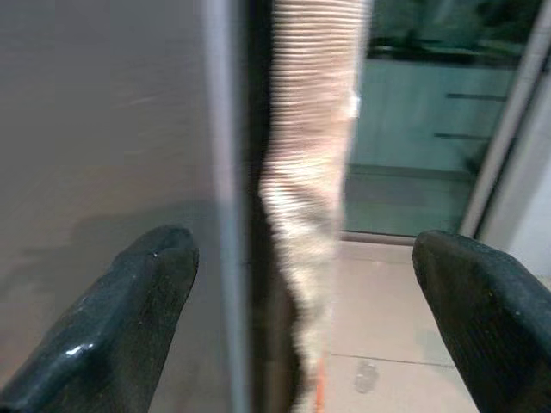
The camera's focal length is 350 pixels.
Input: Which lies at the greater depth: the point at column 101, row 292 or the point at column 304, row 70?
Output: the point at column 304, row 70
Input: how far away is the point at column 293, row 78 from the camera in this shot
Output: 3.9 inches
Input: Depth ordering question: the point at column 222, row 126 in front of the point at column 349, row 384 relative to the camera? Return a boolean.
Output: true
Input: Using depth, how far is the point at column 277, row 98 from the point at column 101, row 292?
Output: 2.7 inches
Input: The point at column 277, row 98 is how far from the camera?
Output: 4.0 inches
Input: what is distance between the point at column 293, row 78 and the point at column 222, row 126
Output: 1.1 inches
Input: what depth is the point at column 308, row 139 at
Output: 4.3 inches
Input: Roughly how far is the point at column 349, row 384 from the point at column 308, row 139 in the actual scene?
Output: 38.9 inches
